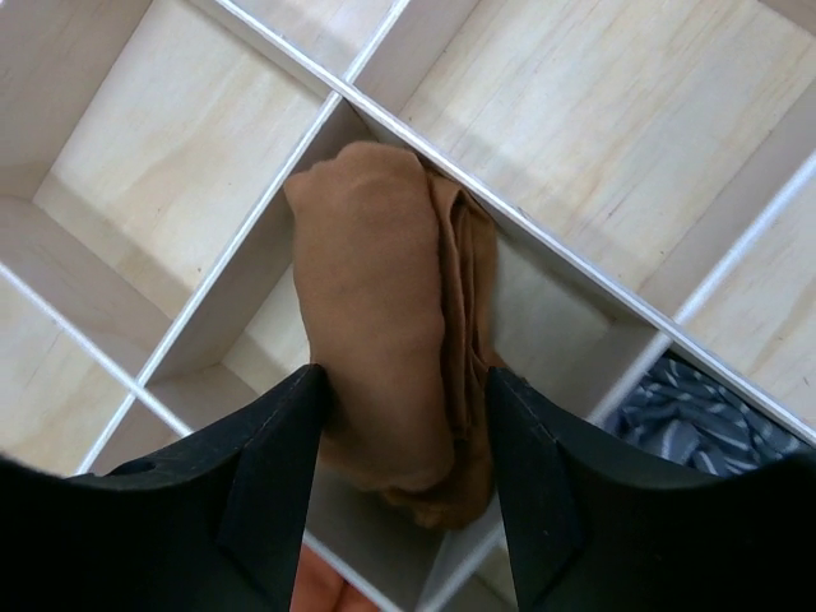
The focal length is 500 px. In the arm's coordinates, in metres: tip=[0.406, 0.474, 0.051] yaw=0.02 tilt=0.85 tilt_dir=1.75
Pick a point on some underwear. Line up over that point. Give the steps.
Underwear: at (376, 293)
Where the gripper would land: (395, 367)
Error right in the picture ≈ -0.002 m
Error up in the picture ≈ 0.022 m
Picture right, in the arm's axes = (cos(yaw), sin(yaw)) = (cos(0.02), sin(0.02)) = (1.000, 0.020)
Picture up, in the arm's axes = (-sin(yaw), cos(yaw)) = (-0.020, 1.000)
Move = error right × picture right + error up × picture up = -0.002 × (1.000, 0.020) + 0.022 × (-0.020, 1.000) = (-0.002, 0.022) m
Target = tip + move = (0.406, 0.474) + (-0.002, 0.022) = (0.404, 0.496) m
Distance to move = √((-0.002)² + 0.022²) = 0.022 m
Already lined up (within 0.02 m)? 0.022 ≥ 0.02, so no
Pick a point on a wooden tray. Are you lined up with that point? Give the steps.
Wooden tray: at (191, 140)
Where the gripper would land: (395, 367)
Error right in the picture ≈ -0.087 m
Error up in the picture ≈ 0.081 m
Picture right, in the arm's axes = (cos(yaw), sin(yaw)) = (cos(0.02), sin(0.02)) = (1.000, 0.020)
Picture up, in the arm's axes = (-sin(yaw), cos(yaw)) = (-0.020, 1.000)
Move = error right × picture right + error up × picture up = -0.087 × (1.000, 0.020) + 0.081 × (-0.020, 1.000) = (-0.089, 0.079) m
Target = tip + move = (0.406, 0.474) + (-0.089, 0.079) = (0.317, 0.553) m
Distance to move = √((-0.089)² + 0.079²) = 0.119 m
Lined up (within 0.02 m)? 0.119 ≥ 0.02, so no
